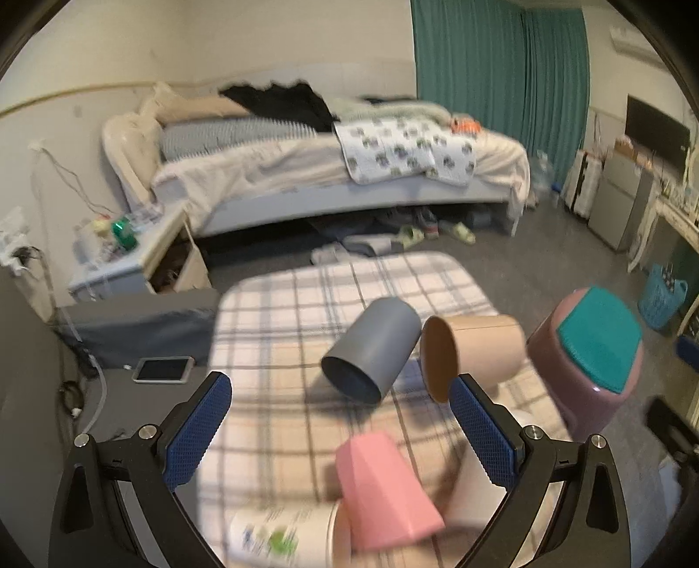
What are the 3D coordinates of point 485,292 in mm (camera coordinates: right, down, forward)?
(624, 33, 1124)

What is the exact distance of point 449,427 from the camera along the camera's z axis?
0.757 feet

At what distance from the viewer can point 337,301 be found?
15.03 inches

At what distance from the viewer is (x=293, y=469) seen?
20.4 centimetres

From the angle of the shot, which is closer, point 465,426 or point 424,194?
point 465,426

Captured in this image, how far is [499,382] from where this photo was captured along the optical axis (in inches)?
8.96

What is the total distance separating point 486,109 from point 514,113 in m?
0.451

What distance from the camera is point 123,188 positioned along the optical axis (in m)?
0.888

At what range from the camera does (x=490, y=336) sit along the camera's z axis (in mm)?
224

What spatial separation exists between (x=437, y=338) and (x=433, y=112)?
160.1cm

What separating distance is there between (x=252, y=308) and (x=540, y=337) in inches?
20.10

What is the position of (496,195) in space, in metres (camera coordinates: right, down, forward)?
(0.822, -0.498, 1.291)

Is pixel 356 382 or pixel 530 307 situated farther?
pixel 530 307

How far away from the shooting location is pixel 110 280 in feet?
1.897

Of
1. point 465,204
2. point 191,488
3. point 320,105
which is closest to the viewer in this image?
point 191,488

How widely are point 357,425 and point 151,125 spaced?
160.2 cm

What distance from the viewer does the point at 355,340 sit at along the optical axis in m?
0.242

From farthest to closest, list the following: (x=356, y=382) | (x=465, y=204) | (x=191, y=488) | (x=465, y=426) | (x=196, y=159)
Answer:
(x=465, y=204)
(x=196, y=159)
(x=191, y=488)
(x=356, y=382)
(x=465, y=426)

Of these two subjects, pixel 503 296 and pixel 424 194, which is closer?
pixel 503 296

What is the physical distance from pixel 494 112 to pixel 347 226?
8.186ft

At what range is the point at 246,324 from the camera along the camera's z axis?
0.352 meters

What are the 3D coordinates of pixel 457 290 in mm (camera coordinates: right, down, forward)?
(164, 9, 388)

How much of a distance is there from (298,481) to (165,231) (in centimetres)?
88.3
